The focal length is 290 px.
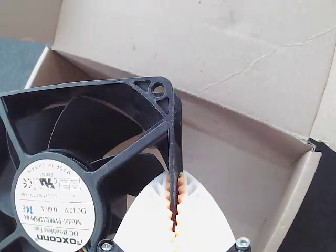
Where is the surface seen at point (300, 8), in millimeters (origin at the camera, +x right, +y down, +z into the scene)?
(59, -56, 107)

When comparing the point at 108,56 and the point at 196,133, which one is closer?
the point at 108,56

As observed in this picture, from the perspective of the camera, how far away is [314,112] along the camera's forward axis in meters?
0.115

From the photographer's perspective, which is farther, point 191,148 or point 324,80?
point 191,148

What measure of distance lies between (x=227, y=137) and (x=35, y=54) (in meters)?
0.260

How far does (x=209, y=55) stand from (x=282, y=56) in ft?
0.117

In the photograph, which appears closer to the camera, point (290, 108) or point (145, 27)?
point (290, 108)

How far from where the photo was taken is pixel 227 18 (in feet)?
0.410

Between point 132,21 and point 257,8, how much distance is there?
69 millimetres

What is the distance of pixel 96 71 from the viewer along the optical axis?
179 mm

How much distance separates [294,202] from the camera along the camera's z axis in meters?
0.113

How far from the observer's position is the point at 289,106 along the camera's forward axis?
0.120 meters

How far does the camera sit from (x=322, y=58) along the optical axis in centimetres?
10.8

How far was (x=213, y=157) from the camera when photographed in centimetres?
21.8

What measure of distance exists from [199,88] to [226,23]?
0.035 meters

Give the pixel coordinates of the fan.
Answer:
(90, 173)

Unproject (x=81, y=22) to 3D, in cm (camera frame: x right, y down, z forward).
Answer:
(-5.7, -6.9, 16.2)

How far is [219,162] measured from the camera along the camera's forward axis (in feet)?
0.708
